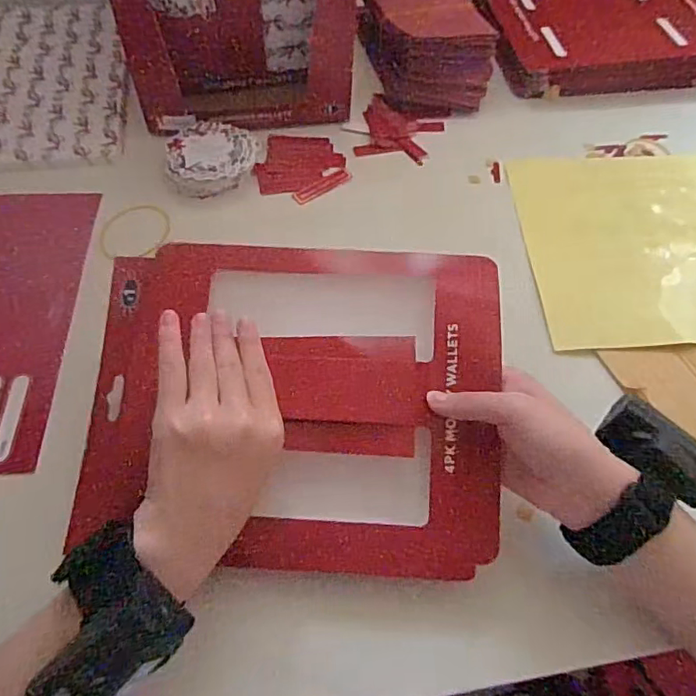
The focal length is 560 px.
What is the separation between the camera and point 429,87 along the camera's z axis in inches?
21.98

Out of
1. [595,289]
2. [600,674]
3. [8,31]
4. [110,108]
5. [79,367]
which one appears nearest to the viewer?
[600,674]

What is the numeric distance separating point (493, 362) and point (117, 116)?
1.465 feet

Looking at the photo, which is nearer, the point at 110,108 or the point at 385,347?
the point at 385,347

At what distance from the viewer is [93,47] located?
60.2 centimetres

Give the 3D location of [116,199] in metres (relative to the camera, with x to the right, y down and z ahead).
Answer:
(-0.207, -0.133, 0.497)

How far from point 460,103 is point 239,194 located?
0.251m

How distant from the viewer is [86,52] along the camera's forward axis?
59.9 cm

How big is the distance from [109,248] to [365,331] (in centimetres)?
24.4

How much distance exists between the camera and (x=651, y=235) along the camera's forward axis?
19.79 inches

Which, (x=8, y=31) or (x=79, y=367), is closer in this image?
(x=79, y=367)

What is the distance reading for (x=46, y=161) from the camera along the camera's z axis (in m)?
0.514

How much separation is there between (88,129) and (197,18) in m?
0.148

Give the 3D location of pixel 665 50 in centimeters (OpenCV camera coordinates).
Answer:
(34.4, -32.3, 60.3)

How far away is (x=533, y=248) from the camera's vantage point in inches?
19.23

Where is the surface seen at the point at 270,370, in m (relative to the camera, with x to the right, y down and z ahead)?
(-0.047, 0.014, 0.339)

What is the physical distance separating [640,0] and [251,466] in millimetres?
702

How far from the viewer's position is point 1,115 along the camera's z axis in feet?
1.785

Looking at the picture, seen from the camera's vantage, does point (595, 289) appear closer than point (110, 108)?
Yes

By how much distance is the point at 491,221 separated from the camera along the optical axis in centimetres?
50.5

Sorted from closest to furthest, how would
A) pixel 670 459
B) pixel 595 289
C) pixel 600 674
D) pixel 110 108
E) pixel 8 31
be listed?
pixel 670 459
pixel 600 674
pixel 595 289
pixel 110 108
pixel 8 31

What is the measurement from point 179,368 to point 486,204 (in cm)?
33.6

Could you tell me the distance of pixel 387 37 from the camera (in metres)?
0.559
